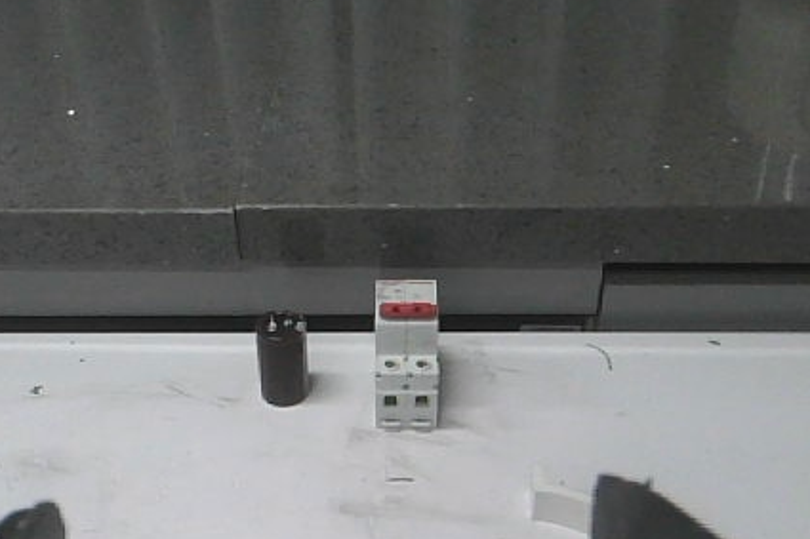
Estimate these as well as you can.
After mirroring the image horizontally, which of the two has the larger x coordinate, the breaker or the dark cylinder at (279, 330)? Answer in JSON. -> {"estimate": "the dark cylinder"}
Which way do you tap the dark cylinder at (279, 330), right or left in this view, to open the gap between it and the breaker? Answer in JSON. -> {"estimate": "left"}
